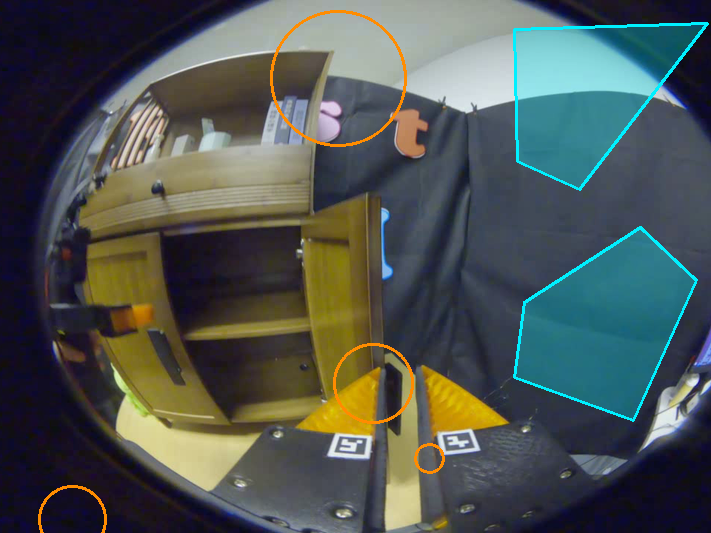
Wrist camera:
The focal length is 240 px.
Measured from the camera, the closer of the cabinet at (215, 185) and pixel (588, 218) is the cabinet at (215, 185).
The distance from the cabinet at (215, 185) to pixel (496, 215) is 88 centimeters.
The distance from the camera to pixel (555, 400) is 46 centimeters.
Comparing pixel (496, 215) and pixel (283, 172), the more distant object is pixel (496, 215).
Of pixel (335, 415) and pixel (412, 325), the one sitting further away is pixel (412, 325).
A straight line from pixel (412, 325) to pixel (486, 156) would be 87 centimeters long.
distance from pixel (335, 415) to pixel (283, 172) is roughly 40 centimeters
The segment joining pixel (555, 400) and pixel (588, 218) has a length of 71 centimeters.
